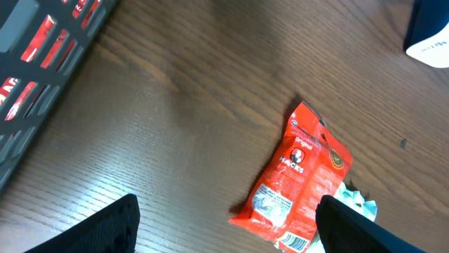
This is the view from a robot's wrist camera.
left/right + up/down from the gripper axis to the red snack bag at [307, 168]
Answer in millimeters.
right: 95 mm; down: 87 mm
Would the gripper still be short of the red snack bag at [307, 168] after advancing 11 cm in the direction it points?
yes
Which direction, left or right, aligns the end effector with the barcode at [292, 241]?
right
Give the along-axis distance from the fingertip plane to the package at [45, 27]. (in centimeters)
5.4 cm
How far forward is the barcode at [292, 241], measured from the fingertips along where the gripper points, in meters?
0.111 m
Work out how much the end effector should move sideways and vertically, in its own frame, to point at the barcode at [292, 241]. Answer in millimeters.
right: 79 mm; down: 168 mm
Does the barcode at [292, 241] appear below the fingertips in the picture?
yes
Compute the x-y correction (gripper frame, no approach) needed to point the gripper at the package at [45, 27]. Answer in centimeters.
left: 9.1 cm; up: 6.7 cm
